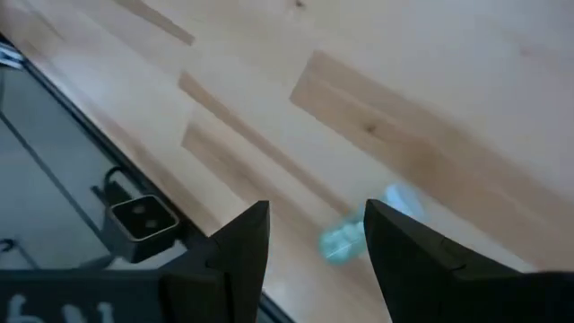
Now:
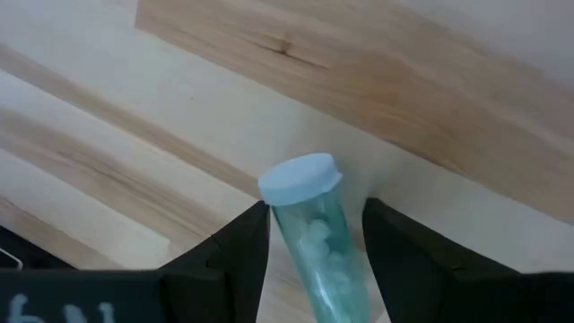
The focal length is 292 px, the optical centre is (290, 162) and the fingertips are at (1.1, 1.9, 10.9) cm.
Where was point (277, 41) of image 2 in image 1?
[368, 124]
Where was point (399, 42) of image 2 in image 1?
[438, 138]
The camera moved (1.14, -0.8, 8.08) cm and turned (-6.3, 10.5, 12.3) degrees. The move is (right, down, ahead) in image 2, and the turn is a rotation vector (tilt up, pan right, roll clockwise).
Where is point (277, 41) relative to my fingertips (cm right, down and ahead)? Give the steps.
In image 1: (368, 124)
Lens distortion: small
Without the rotation = (368, 124) rotated by (6.3, -10.5, -12.3) degrees = (301, 82)
Parallax in y = 82 - 41 = 41 px
Pixels from centre = 82 - 162 = -80 px
Depth = (focal length * move down - pixels from centre * move ahead) / parallax = (292 * (-0.8) - (-80) * 8.08) / 41 = (-233.6 - (-646.4)) / 41 = 412.8 / 41 = 10.1 cm
Right of the camera = (x - centre x) * depth / focal length = (277 - 290) * 10.1 / 292 = -0.4 cm
Down from the camera = (y - centre y) * depth / focal length = (41 - 162) * 10.1 / 292 = -4.2 cm
Offset = (right, down, depth) - fingertips = (-0.4, -4.2, 10.1) - (1.1, 1.9, 10.9) = (-1.5, -6.1, -0.8) cm
Is that point where the fingertips would close? no
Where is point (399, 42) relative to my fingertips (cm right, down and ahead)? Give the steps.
In image 1: (438, 138)
Lens distortion: small
Without the rotation = (438, 138) rotated by (6.3, -10.5, -12.3) degrees = (367, 84)
Parallax in y = 84 - 42 = 42 px
Pixels from centre = 84 - 162 = -78 px
Depth = (focal length * move down - pixels from centre * move ahead) / parallax = (292 * (-0.8) - (-78) * 8.08) / 42 = (-233.6 - (-630.24)) / 42 = 396.64 / 42 = 9.4 cm
Right of the camera = (x - centre x) * depth / focal length = (399 - 290) * 9.4 / 292 = 3.5 cm
Down from the camera = (y - centre y) * depth / focal length = (42 - 162) * 9.4 / 292 = -3.9 cm
Offset = (right, down, depth) - fingertips = (3.5, -3.9, 9.4) - (1.1, 1.9, 10.9) = (2.4, -5.8, -1.5) cm
Is that point where the fingertips would close? no
